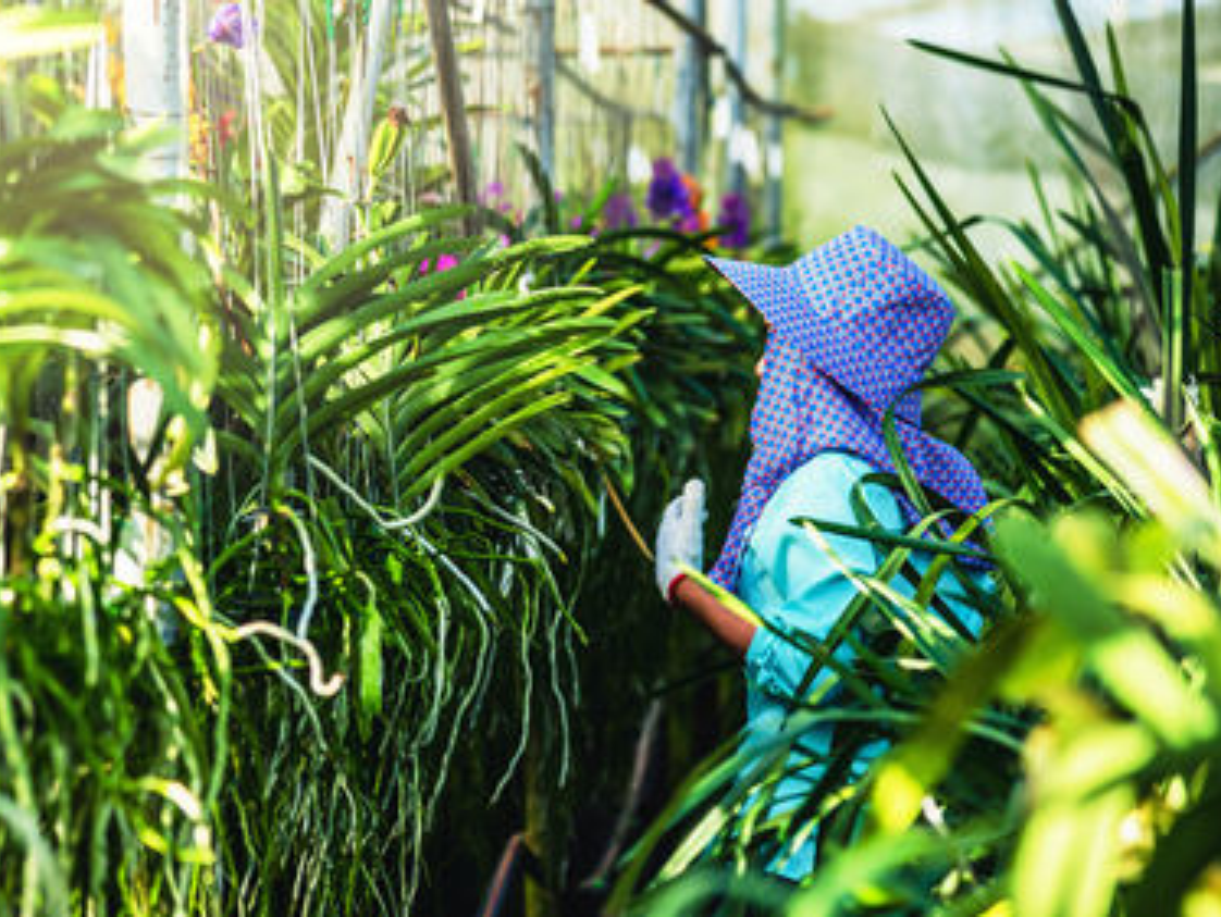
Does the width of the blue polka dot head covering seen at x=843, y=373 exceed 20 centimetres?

yes

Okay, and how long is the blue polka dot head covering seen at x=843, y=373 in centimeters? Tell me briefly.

Somewhere around 51 centimetres.

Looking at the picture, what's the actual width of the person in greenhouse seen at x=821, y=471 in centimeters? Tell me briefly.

Somewhere near 38 centimetres.

